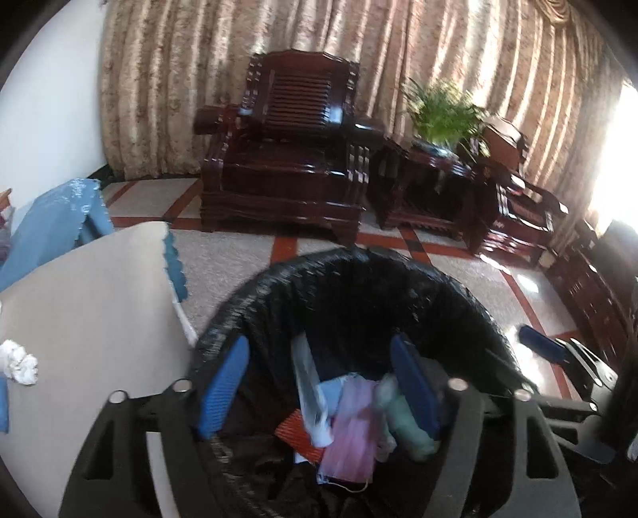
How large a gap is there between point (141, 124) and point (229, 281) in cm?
166.8

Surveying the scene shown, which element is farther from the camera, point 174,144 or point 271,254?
point 174,144

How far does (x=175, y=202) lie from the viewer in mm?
1331

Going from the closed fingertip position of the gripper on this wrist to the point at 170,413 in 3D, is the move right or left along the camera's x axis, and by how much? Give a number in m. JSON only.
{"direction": "left", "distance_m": 0.046}

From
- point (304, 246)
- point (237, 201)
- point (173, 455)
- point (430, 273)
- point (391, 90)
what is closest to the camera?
point (173, 455)

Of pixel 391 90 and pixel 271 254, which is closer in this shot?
pixel 271 254

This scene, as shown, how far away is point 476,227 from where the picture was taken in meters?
1.33

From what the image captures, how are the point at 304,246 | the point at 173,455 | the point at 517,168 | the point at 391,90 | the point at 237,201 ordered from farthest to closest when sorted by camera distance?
the point at 517,168
the point at 391,90
the point at 304,246
the point at 237,201
the point at 173,455

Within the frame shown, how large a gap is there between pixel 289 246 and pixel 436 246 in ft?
2.85

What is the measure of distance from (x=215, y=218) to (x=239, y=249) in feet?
0.69

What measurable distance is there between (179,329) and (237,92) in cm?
173.3

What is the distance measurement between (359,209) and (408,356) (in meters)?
1.05

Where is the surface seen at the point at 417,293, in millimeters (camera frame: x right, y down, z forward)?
(124, 28, 293)

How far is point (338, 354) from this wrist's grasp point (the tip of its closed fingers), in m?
0.24

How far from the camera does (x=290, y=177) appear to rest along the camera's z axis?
985mm

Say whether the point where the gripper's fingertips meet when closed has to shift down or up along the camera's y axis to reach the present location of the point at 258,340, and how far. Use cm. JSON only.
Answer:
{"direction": "down", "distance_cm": 3.5}

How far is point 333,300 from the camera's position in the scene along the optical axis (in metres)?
0.30

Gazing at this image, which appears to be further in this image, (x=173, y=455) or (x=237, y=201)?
(x=237, y=201)

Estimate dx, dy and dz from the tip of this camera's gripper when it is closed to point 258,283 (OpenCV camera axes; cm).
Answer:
(-6.0, -2.3, 10.3)

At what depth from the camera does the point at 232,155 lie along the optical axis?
101.4 centimetres

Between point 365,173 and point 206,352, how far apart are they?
3.344ft

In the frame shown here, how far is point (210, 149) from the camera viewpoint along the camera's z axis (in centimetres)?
94.3

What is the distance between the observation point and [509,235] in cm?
125.4

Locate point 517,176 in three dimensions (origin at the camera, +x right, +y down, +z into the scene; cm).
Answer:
(115.6, -55.4, 99.9)

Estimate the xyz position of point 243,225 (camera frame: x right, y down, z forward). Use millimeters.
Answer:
(-396, -235, 1216)

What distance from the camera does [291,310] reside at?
0.880ft

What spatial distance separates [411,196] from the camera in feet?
5.01
